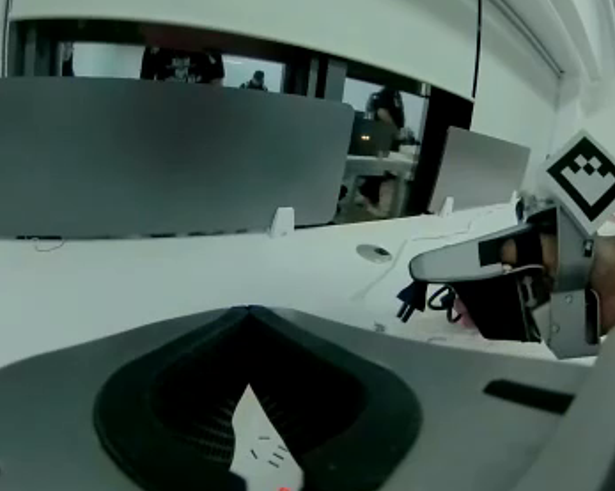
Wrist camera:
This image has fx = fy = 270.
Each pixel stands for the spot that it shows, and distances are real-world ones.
Pixel (273, 286) lies at a distance from pixel (344, 275) of about 11.9 centimeters.
Along the camera's viewing axis, pixel (80, 144) is 25.6 centimeters out.
Relative to the camera, pixel (344, 275) sits at a depth of 43.3 centimeters.
From where the picture was taken, pixel (305, 93) is about 74.0 centimeters away.
